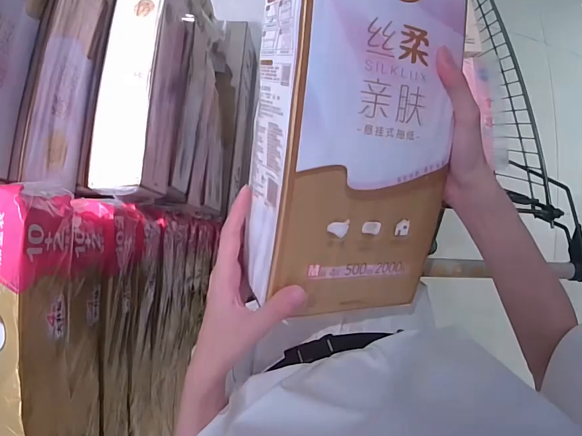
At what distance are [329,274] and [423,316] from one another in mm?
216

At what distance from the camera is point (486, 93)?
0.81 meters

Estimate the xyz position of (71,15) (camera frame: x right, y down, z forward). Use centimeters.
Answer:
(-29.6, -29.3, 46.3)

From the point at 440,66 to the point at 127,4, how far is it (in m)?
0.53

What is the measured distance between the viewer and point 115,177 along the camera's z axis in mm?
555

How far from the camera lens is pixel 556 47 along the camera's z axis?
151.4 centimetres

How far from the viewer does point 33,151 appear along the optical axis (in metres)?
0.42

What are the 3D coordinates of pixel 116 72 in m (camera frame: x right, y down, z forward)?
(-0.261, -0.228, 0.558)

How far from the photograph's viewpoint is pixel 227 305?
0.33m

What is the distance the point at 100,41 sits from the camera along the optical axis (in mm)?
560

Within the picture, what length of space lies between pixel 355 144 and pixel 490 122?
67.4 cm

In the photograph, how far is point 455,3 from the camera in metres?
0.28

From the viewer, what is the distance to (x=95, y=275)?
1.522 ft

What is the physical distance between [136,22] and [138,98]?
0.456 ft

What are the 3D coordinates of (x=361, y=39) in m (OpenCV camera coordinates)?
(0.053, -0.124, 0.264)

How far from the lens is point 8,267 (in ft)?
0.98
